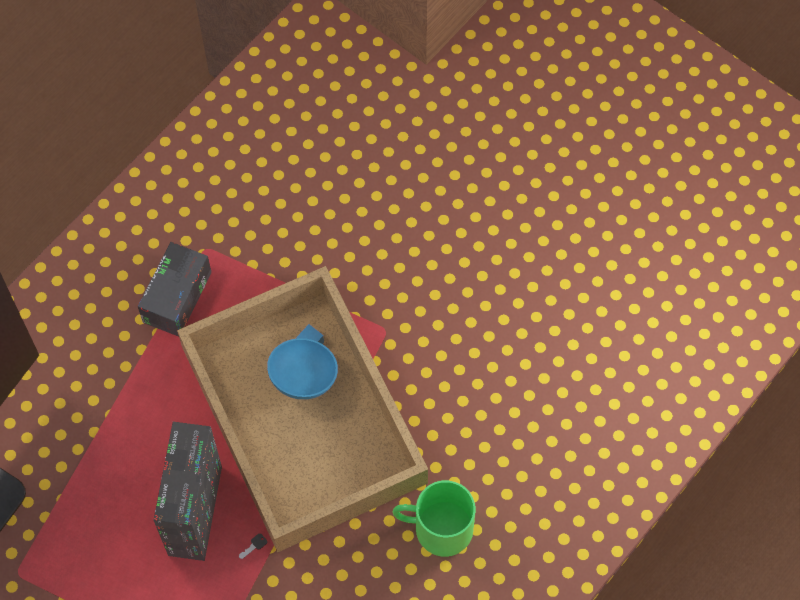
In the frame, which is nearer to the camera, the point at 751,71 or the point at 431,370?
the point at 431,370

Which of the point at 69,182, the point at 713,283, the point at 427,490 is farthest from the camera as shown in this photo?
the point at 69,182

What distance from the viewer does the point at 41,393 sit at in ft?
10.55

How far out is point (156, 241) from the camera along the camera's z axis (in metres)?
3.32

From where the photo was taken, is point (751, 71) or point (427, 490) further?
point (751, 71)

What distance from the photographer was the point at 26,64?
168.00 inches

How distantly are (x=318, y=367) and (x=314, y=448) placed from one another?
0.429 feet

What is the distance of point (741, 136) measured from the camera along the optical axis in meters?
3.39

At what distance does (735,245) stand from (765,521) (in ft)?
2.54

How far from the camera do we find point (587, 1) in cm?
349.5

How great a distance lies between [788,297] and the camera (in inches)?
128.97

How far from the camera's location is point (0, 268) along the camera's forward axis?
13.396 feet

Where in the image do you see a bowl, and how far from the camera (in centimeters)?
[302, 368], 319.9 centimeters

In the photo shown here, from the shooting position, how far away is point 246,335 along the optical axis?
324.9 centimetres

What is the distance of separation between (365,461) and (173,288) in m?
0.42

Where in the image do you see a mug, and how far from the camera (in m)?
(442,517), 3.130 m

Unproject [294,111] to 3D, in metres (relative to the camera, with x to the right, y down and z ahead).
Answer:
(-0.180, -0.322, 3.414)

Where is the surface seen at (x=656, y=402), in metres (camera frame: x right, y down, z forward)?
(0.412, 0.165, 3.206)

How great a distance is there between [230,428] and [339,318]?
261 mm
